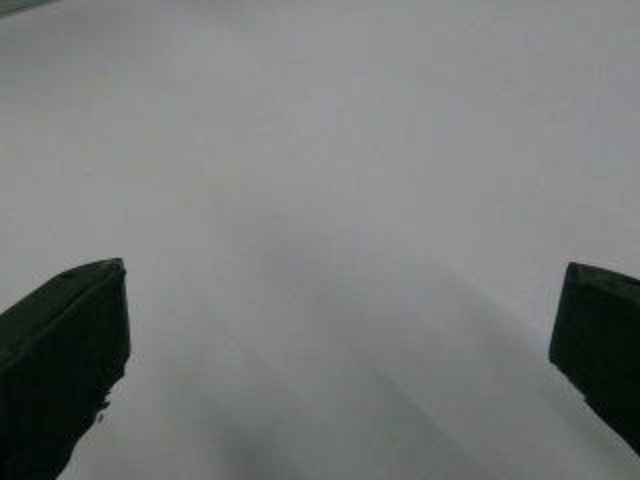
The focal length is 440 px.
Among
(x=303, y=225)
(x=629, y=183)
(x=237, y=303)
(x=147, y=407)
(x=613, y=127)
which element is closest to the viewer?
(x=147, y=407)

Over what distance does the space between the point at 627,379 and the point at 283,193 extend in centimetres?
12.7

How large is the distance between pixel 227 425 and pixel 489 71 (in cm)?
21.9

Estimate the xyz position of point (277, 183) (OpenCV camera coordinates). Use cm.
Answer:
(-1.8, -2.3, 17.9)

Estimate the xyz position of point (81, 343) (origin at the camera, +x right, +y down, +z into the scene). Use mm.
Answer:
(-39, 17, 68)

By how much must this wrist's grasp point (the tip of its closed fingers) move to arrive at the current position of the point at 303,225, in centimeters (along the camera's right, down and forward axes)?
(-0.9, -1.2, 5.2)

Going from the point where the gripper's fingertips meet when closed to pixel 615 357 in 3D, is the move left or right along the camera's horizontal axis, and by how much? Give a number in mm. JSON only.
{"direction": "right", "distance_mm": 48}

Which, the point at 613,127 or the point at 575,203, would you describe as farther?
the point at 613,127

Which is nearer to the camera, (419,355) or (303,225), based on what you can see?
(419,355)

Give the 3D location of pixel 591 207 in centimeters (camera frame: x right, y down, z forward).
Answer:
(10.7, -1.3, 17.7)

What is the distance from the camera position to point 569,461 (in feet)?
0.388

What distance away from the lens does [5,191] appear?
169 millimetres

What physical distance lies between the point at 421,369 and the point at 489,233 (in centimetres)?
6.3

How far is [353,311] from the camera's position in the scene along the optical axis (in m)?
0.144

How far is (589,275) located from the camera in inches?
3.26

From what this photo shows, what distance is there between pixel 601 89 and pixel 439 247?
147 millimetres

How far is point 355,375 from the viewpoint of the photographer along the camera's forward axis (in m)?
0.130

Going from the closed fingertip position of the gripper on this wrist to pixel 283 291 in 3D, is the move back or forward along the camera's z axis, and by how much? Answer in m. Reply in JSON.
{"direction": "forward", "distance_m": 0.034}

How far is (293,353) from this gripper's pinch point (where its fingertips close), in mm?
37

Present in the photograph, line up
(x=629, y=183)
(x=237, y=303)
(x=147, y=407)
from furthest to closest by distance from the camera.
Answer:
1. (x=629, y=183)
2. (x=237, y=303)
3. (x=147, y=407)

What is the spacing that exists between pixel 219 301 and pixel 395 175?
90mm

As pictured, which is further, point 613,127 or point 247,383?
point 613,127

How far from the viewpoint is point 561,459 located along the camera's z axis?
0.118 m

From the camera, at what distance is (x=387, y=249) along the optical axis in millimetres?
160

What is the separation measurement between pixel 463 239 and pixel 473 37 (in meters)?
0.159

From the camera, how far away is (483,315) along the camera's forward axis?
14.5 centimetres

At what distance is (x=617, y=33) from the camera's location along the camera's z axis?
271 mm
